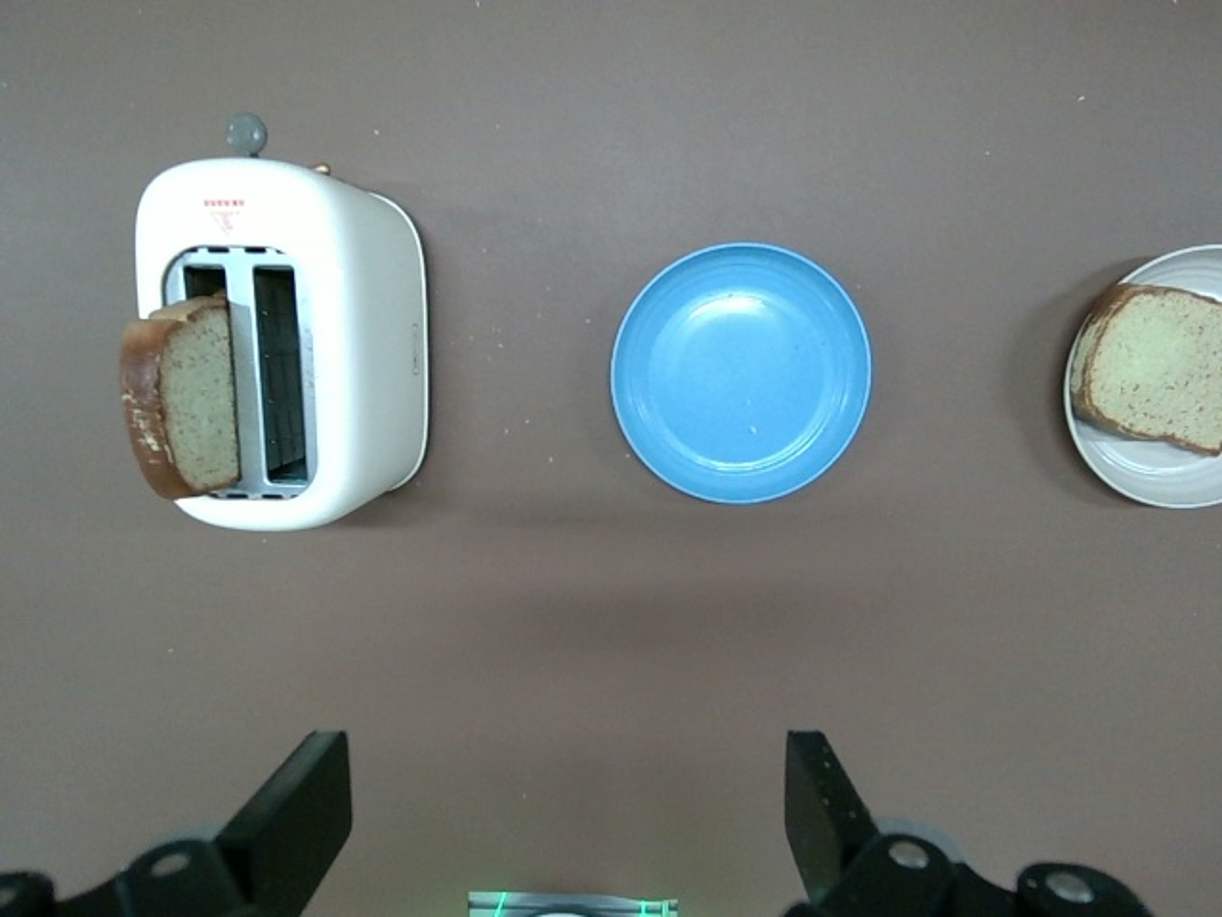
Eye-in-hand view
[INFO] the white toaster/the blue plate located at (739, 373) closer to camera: the white toaster
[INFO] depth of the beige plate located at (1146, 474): 58.1 cm
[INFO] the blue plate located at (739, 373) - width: 19.9 cm
